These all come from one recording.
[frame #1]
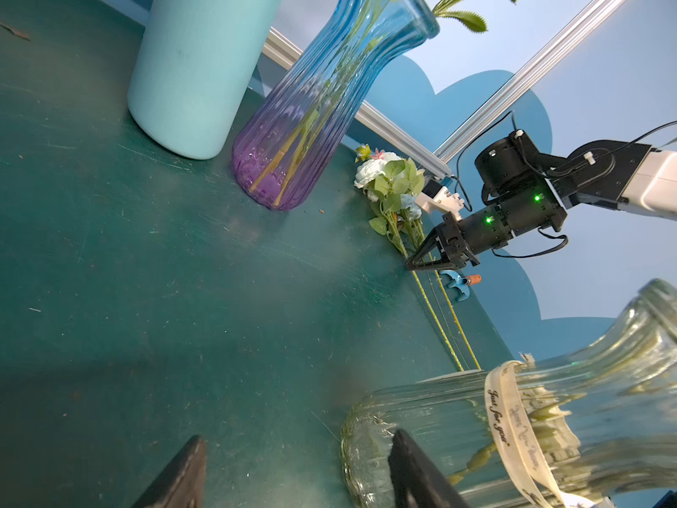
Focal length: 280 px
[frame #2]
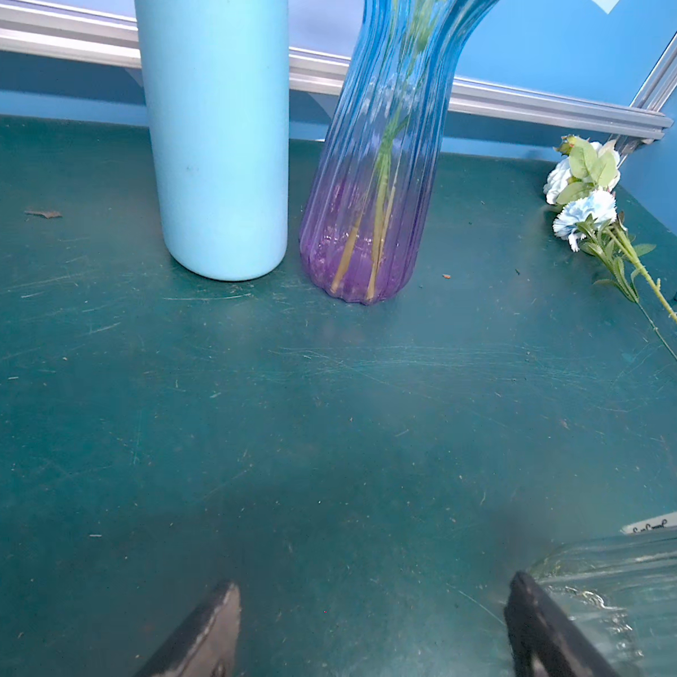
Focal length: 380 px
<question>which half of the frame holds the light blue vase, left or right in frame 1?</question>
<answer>left</answer>
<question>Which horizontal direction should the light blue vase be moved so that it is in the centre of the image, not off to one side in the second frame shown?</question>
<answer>right</answer>
